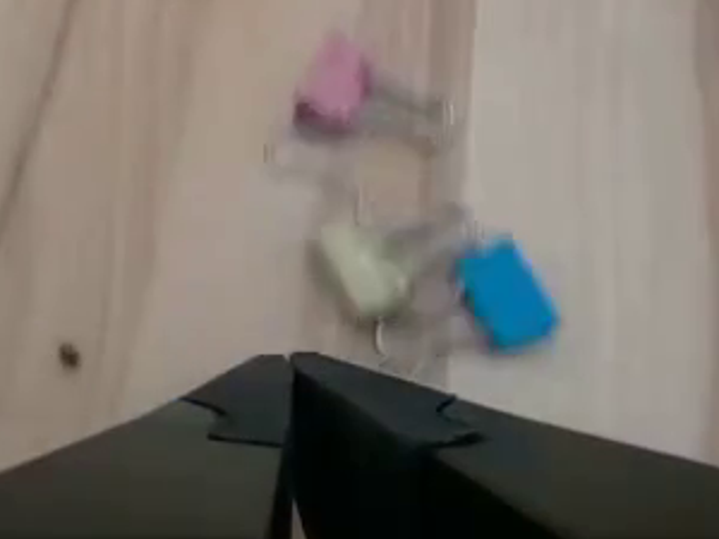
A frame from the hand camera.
Which is farther away in this picture, the spot at pixel (164, 341) or the spot at pixel (478, 51)? Answer: the spot at pixel (478, 51)
need distance the spot at pixel (118, 267) to the spot at pixel (518, 128) Answer: roughly 0.069 m
Give me the range from the camera to the spot at pixel (116, 171). Answer: roughly 0.123 m
How far apart are the spot at pixel (116, 171) and the spot at pixel (87, 137) in real space, point to point? Answer: roughly 0.008 m
